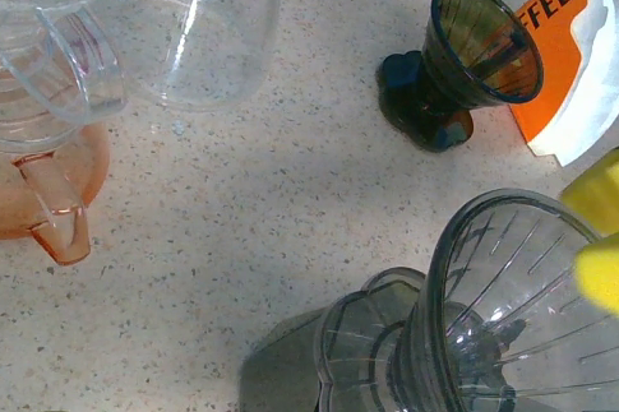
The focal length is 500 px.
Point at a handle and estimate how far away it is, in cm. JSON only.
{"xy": [56, 217], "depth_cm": 19.0}
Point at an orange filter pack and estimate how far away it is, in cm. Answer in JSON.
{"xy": [567, 51], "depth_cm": 42.4}
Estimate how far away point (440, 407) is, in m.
0.126
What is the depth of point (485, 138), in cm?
45.4
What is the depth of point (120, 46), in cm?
31.3
